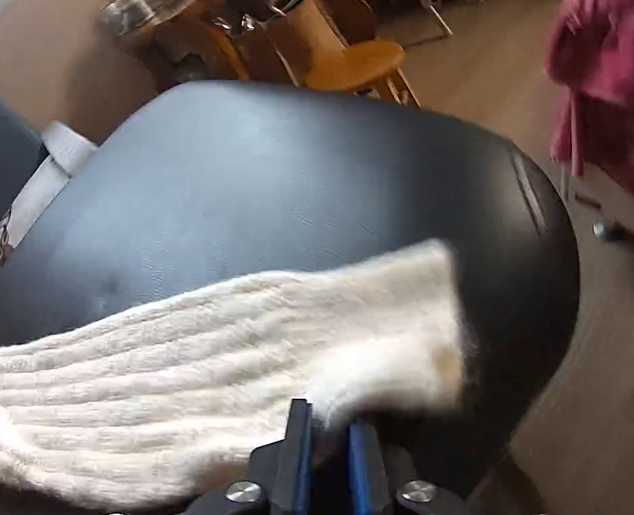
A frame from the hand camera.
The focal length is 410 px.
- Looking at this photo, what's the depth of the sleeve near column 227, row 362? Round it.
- 6 inches
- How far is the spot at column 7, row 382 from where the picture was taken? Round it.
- 8 inches
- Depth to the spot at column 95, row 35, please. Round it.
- 40 inches
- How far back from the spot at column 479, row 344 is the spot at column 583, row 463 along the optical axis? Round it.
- 12 inches
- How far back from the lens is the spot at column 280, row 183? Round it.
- 10 inches
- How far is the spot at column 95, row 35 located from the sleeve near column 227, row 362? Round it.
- 51 inches
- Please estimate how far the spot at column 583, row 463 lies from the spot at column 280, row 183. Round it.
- 22 inches
